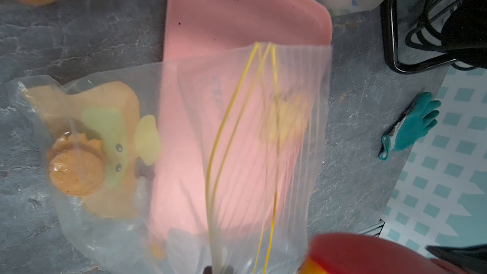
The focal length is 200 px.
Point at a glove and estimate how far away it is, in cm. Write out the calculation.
Pixel: (419, 121)
Edges: (383, 160), (435, 100)
Apparent size = √((435 − 383)² + (160 − 100)²) = 79 px
Real size ≈ 19.4 cm
Depth = focal length × real size ÷ apparent size = 200 × 19.4 ÷ 79 = 49.1 cm
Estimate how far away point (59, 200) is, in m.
0.187
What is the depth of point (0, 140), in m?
0.160
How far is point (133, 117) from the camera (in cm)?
19.1
